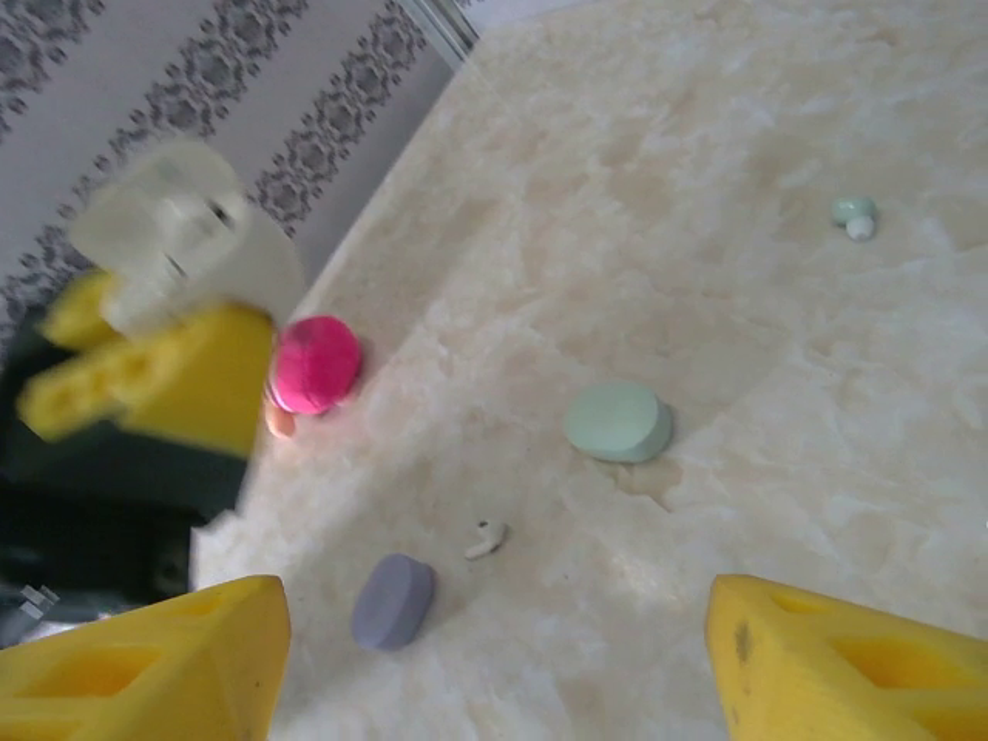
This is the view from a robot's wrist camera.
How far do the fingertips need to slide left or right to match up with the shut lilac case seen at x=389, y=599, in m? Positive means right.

-0.06

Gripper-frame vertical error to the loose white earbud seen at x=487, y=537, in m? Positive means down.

+0.18

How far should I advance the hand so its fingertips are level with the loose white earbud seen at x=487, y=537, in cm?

22

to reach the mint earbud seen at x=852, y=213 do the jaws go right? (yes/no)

Yes.

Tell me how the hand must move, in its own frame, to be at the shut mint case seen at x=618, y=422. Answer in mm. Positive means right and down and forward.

(+67, +92, +216)

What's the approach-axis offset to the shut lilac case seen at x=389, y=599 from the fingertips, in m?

0.20

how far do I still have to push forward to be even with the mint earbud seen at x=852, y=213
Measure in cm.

25

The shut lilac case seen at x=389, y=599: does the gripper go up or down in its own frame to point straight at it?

down

